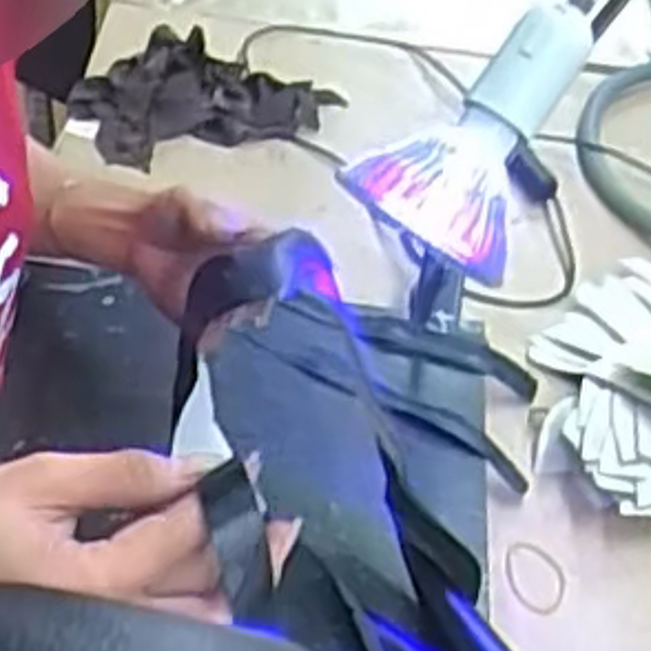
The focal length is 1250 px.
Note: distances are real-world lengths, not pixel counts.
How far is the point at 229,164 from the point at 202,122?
4.2 centimetres

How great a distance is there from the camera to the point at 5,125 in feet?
2.145

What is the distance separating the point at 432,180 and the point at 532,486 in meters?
0.276

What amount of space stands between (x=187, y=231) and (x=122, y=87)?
392mm

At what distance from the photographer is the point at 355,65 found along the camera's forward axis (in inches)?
44.42

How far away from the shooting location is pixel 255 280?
0.573 meters

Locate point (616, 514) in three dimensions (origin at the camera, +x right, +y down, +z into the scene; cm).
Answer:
(17.4, 11.4, 75.3)

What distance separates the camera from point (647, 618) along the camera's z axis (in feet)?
2.326

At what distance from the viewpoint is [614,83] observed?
3.628 feet

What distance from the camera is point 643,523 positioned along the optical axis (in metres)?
0.751

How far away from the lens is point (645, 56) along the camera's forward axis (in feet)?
3.784

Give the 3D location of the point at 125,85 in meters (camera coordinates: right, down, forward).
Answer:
(-0.155, -0.184, 0.975)

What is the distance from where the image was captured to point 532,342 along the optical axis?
863 mm

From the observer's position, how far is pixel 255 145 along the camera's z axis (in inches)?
38.87

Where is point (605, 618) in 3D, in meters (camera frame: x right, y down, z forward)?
(0.157, 0.165, 0.703)

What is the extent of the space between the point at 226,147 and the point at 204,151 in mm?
19
